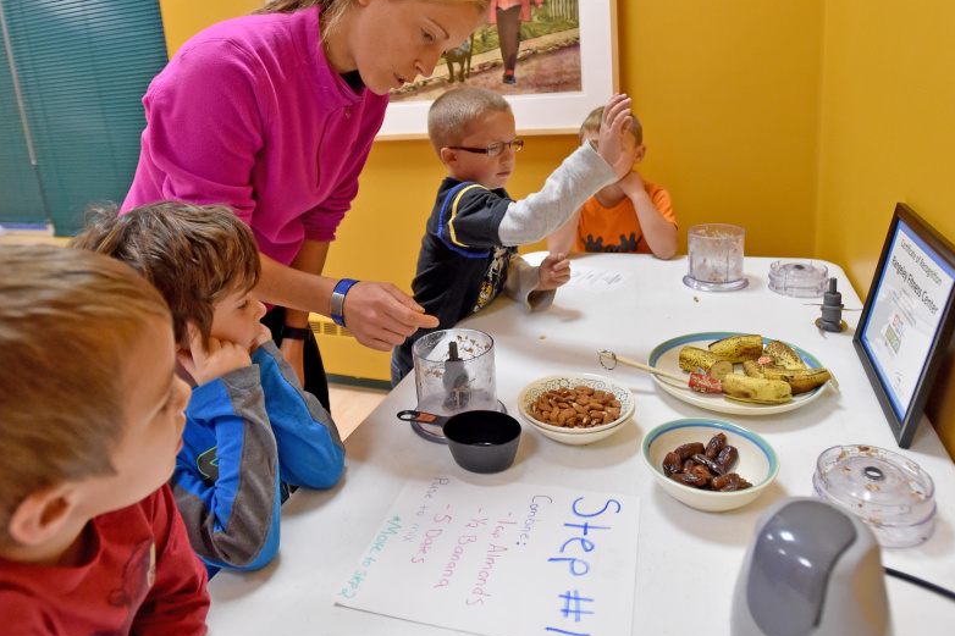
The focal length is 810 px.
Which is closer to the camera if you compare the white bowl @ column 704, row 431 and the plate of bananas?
The white bowl.
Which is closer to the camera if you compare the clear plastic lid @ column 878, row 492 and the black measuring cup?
The clear plastic lid.
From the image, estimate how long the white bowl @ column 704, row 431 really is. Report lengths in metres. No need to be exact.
0.16 m.
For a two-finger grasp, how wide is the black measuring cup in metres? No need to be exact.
0.08 m.
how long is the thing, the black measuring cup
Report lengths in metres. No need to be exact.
0.15 m.
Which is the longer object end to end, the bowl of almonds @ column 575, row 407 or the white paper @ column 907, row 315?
The white paper.
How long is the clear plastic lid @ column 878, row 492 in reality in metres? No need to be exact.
0.14 m.
